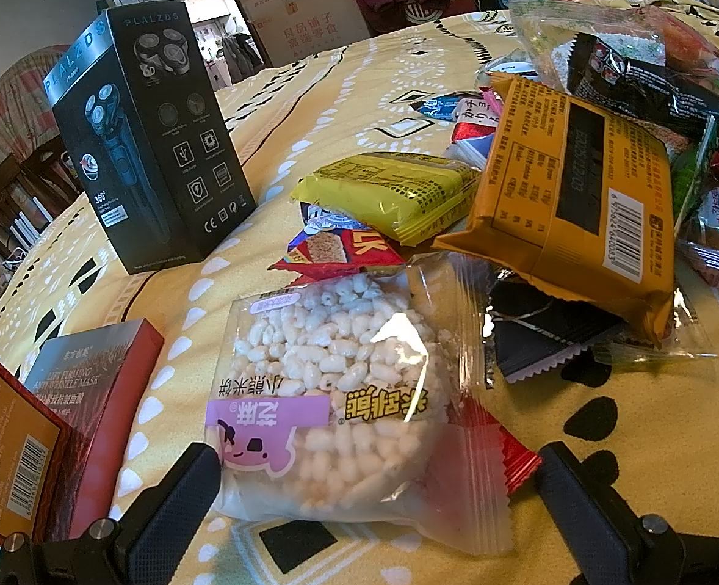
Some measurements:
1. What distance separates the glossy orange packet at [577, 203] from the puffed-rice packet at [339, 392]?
The distance is about 3.5 in.
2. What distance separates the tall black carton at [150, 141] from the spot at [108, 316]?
The distance is about 4.8 in.
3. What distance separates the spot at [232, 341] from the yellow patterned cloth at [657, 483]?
The distance is about 5.7 in.
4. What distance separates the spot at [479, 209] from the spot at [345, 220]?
The distance is about 3.6 in.
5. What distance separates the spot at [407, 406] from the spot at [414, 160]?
The distance is about 5.8 in.
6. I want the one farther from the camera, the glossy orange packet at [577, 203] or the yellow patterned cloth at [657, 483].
The glossy orange packet is deeper.
